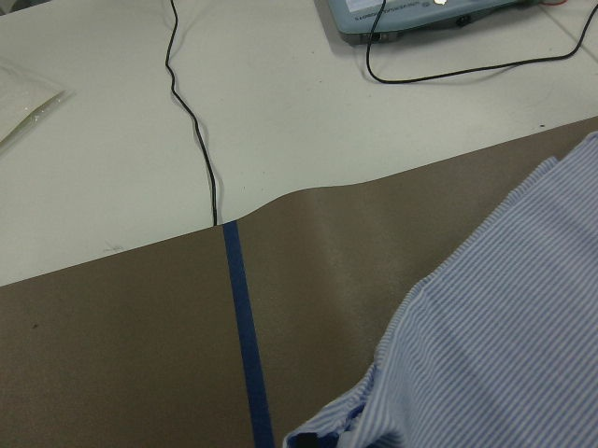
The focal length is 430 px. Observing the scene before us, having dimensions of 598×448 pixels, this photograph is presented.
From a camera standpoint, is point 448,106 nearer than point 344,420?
No

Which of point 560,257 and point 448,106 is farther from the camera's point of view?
point 448,106

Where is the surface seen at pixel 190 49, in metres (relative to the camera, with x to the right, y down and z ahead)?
(-0.164, -0.267, 0.652)

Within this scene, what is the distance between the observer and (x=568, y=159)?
285mm

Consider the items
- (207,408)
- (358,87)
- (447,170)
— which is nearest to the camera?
(207,408)

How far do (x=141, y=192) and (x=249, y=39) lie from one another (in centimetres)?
30.0

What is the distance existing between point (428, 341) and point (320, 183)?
0.859 ft

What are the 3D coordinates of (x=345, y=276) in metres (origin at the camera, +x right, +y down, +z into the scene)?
(0.029, 0.032, 0.273)

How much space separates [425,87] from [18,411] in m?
0.501

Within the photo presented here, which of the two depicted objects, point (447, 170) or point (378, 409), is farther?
point (447, 170)

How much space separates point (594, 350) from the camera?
217 mm

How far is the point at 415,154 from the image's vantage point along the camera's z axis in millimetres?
466

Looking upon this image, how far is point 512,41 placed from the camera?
0.550 m

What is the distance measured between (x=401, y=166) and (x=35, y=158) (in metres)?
0.459

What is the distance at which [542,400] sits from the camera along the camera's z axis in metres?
0.208

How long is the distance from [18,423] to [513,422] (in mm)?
268

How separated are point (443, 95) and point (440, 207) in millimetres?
272

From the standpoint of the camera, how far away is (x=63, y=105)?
0.617 m

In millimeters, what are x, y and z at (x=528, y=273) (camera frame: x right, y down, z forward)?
(128, 27, 243)

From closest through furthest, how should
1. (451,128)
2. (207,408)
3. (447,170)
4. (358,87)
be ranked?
(207,408), (447,170), (451,128), (358,87)

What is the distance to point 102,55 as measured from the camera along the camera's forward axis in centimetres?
68.1

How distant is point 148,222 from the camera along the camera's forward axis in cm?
46.5

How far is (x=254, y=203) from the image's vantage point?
0.460m
